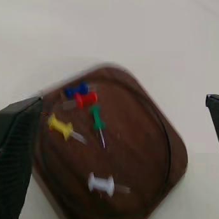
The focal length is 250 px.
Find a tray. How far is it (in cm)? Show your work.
Pixel: (154, 151)
Edge pixels: (54, 88), (149, 216)
Span in pixels = √((149 - 54)² + (216 - 88)²) = 159 px
Actual span ≈ 10.0 cm
Depth = focal length · actual span / span in pixels = 250 · 10.0 / 159 = 15.7 cm
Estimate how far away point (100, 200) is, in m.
0.144
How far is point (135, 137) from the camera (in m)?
0.170
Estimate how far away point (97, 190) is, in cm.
14.6
